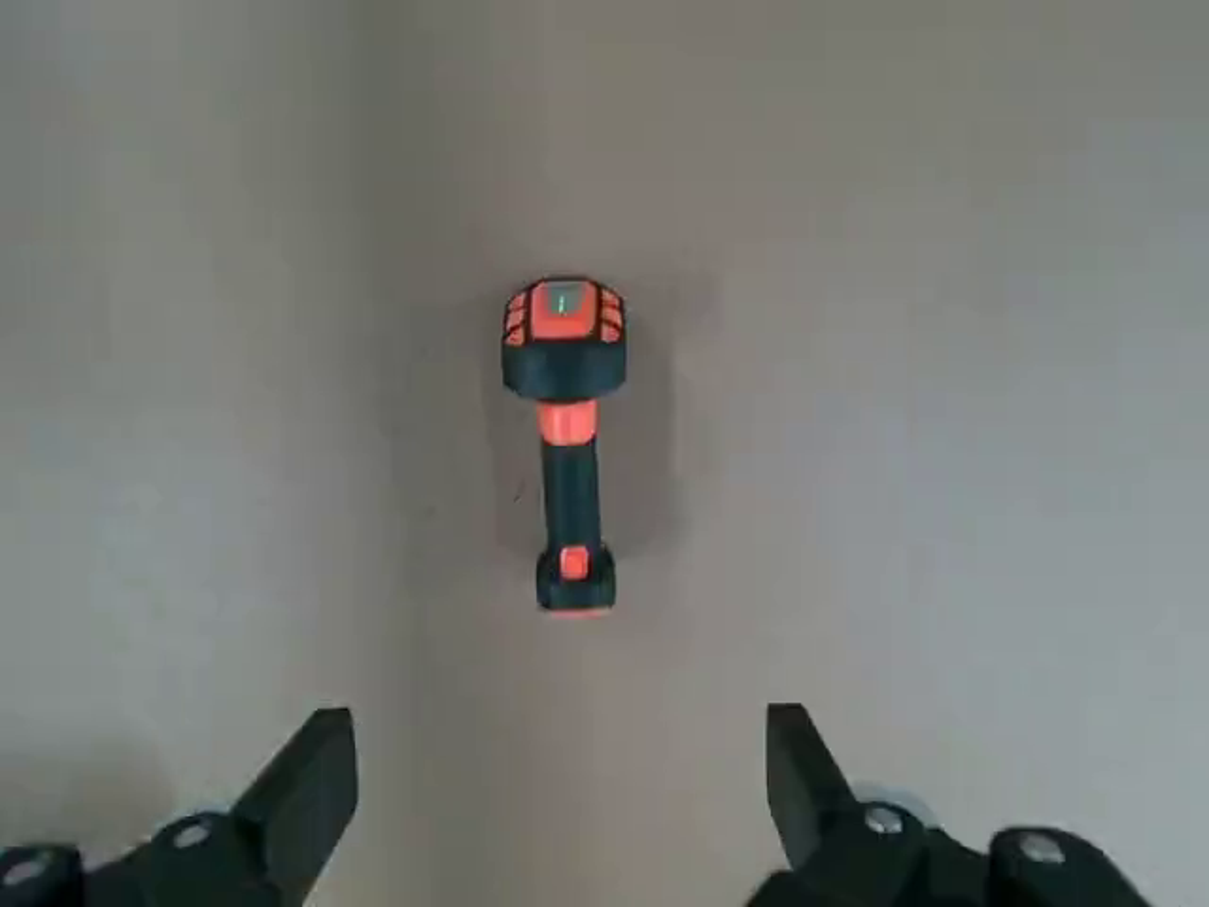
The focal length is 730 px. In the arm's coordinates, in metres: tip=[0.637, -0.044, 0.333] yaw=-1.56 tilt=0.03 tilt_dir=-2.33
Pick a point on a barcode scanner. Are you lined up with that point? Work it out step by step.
Barcode scanner: pixel (563, 448)
Spot straight below the gripper: (583, 490)
Gap right in the picture ≈ -0.010 m
Gap up in the picture ≈ 0.025 m
Picture right, in the arm's axes = (cos(yaw), sin(yaw)) = (cos(-1.56), sin(-1.56)) = (0.011, -1.000)
Picture up, in the arm's axes = (-sin(yaw), cos(yaw)) = (1.000, 0.011)
Move = gap right × picture right + gap up × picture up = -0.010 × (0.011, -1.000) + 0.025 × (1.000, 0.011) = (0.025, 0.010) m
Goal = tip + move = (0.637, -0.044) + (0.025, 0.010) = (0.662, -0.034) m
Distance to move = √(0.025² + 0.010²) = 0.027 m
Lined up (within 0.02 m)? 0.027 ≥ 0.02, so no
